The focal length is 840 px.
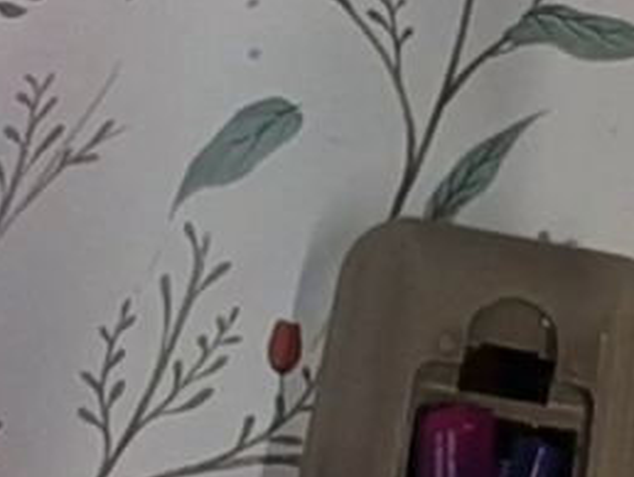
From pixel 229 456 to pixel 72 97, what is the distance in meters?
0.069

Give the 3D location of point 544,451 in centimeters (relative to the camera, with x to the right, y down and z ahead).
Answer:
(2.8, 2.7, 10.1)

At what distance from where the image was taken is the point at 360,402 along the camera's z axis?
4.22 inches

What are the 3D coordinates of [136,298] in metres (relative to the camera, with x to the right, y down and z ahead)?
(-0.029, 0.010, 0.133)

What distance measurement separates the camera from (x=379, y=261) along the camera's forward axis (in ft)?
0.371

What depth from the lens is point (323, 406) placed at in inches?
4.35

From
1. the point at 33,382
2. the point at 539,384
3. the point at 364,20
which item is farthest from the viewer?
the point at 364,20

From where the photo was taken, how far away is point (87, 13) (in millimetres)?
152

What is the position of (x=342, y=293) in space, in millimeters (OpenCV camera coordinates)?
(4, 8, 114)

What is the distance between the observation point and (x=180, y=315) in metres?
0.132

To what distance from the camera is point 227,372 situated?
0.129 m

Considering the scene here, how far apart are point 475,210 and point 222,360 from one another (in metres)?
0.048

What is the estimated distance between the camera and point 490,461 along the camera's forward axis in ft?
0.322

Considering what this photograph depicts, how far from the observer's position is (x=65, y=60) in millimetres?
149

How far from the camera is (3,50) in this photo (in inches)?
5.90

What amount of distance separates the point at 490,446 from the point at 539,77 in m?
0.074

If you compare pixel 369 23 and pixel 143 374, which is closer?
pixel 143 374

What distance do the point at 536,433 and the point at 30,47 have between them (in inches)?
4.42

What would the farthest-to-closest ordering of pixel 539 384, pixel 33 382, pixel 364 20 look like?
1. pixel 364 20
2. pixel 33 382
3. pixel 539 384

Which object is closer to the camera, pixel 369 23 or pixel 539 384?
pixel 539 384

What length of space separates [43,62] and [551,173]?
9.4cm

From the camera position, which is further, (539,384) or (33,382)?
(33,382)
